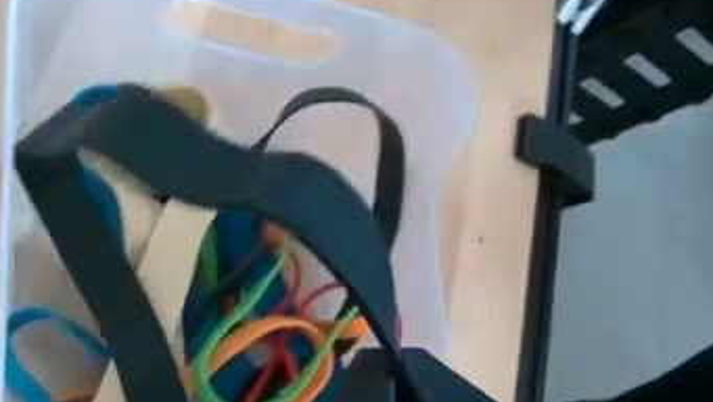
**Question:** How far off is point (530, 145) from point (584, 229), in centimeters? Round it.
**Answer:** They're about 144 cm apart.

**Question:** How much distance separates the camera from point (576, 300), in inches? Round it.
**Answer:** Looks like 64 in.

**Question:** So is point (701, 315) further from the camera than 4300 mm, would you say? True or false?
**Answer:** False.

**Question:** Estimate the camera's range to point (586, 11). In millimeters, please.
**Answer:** 408 mm or so.

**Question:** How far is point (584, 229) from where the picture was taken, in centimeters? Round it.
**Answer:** Point (584, 229) sits about 171 cm away.

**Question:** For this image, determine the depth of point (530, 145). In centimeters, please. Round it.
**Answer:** Roughly 35 cm from the viewpoint.

